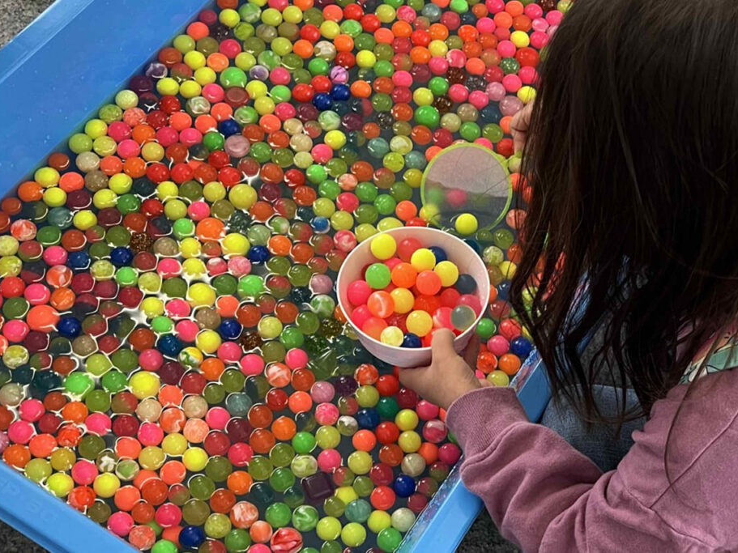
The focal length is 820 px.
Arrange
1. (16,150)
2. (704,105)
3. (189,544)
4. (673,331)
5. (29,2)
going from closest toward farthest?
(704,105), (673,331), (189,544), (16,150), (29,2)

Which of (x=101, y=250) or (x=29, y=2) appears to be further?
(x=29, y=2)

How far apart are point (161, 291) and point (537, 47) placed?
1.99 feet

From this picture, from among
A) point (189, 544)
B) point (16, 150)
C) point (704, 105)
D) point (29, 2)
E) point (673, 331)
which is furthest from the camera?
point (29, 2)

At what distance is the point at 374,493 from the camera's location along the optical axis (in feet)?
2.77

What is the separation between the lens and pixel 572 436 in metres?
0.81

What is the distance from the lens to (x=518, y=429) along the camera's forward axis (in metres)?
0.70

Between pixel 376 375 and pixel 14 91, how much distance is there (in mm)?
512

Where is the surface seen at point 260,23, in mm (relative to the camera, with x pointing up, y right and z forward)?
(343, -147, 1108)

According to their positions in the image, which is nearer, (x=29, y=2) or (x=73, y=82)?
(x=73, y=82)

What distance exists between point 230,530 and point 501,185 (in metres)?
0.50

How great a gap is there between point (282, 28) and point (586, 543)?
77cm

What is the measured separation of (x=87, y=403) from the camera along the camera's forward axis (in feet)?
2.83

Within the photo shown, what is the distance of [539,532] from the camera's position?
666mm

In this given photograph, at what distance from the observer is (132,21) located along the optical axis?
1.02m

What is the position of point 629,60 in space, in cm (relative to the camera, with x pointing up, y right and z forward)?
(12, 15, 46)

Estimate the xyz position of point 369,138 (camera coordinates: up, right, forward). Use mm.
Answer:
(175, 1, 1033)

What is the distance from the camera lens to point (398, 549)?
81 centimetres

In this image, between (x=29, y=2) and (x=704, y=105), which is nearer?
(x=704, y=105)

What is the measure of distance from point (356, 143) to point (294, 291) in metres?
0.22

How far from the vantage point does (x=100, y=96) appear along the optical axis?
103 centimetres

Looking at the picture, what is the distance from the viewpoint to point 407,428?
34.4 inches

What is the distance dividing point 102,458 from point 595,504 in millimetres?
496
